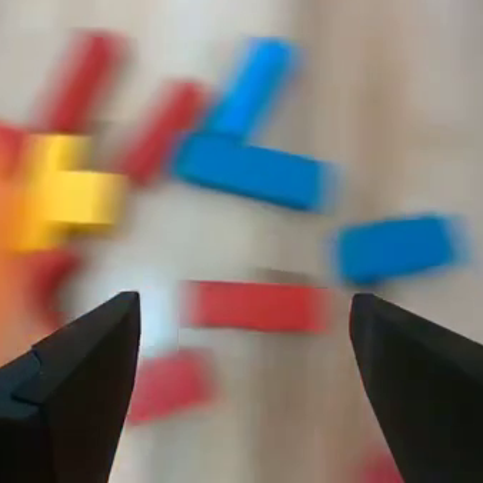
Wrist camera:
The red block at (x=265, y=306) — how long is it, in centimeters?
7.3 cm.
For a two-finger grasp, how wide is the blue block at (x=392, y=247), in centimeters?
3.1 cm, roughly.
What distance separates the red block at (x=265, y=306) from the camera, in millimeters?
Roughly 255 mm from the viewpoint.
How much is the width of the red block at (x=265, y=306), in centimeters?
2.5 cm, roughly.
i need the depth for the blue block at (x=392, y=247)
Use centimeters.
It's roughly 24.6 cm from the lens.
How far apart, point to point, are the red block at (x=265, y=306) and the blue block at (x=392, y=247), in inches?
Looks like 2.9 in.
